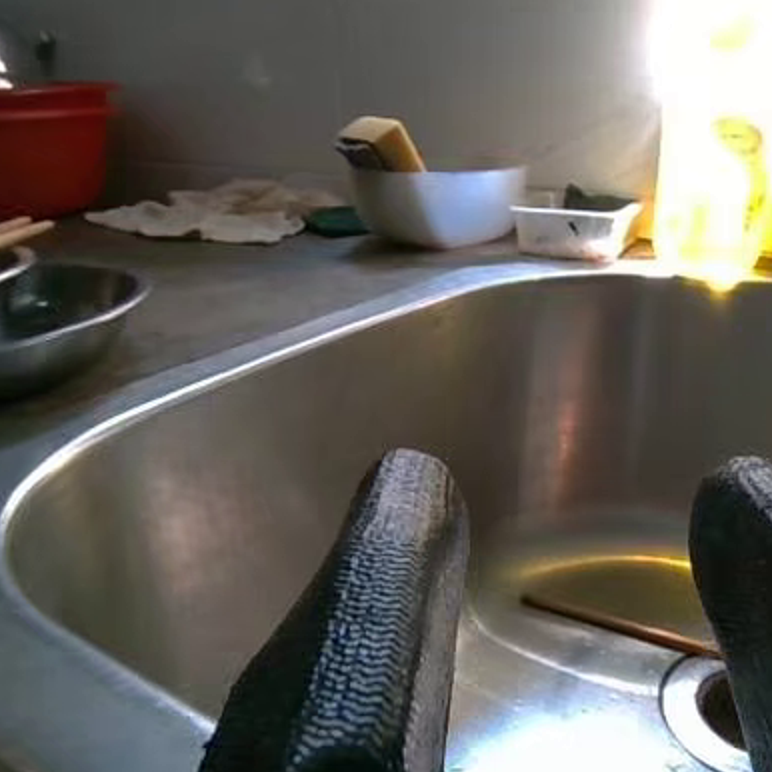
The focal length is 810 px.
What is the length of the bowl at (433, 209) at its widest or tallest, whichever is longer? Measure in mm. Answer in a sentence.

The length of the bowl at (433, 209) is about 106 mm.

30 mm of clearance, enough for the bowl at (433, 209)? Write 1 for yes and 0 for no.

0

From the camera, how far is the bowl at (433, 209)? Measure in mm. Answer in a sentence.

In this image, the depth of the bowl at (433, 209) is roughly 544 mm.

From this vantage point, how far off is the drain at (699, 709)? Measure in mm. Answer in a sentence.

The range from the camera to the drain at (699, 709) is 436 mm.

